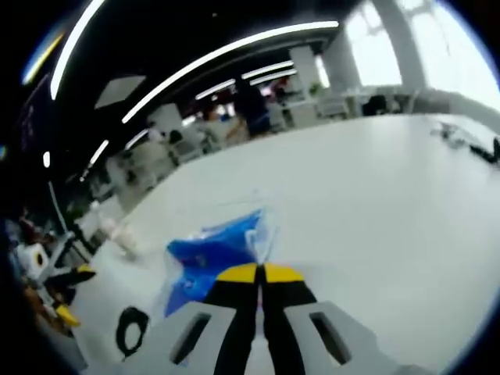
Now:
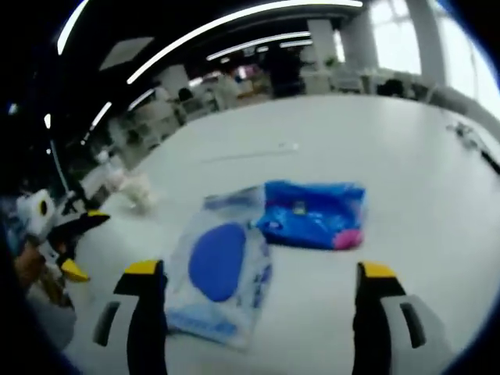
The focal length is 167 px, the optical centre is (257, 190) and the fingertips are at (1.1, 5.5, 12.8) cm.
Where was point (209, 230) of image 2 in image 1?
[179, 278]
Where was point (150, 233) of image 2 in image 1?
[138, 280]
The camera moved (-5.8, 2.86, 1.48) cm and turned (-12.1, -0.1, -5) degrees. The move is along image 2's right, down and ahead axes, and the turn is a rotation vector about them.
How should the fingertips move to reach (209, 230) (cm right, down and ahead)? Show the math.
Match in image 1: (179, 278)
Lens distortion: too large to triangulate
Estimated depth: about 23.2 cm
Right of the camera: about -6.9 cm
Down from the camera: about 5.8 cm
From the fingertips = (right, down, depth) - fingertips = (-6.9, 5.8, 23.2) - (1.1, 5.5, 12.8) = (-8.0, 0.3, 10.4) cm
Is that point where the fingertips would close? no
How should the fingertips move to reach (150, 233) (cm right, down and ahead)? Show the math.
Match in image 1: (138, 280)
Lens distortion: too large to triangulate
Estimated depth: about 27.1 cm
Right of the camera: about -21.1 cm
Down from the camera: about 8.6 cm
From the fingertips = (right, down, depth) - fingertips = (-21.1, 8.6, 27.1) - (1.1, 5.5, 12.8) = (-22.2, 3.1, 14.3) cm
Is that point where the fingertips would close? no
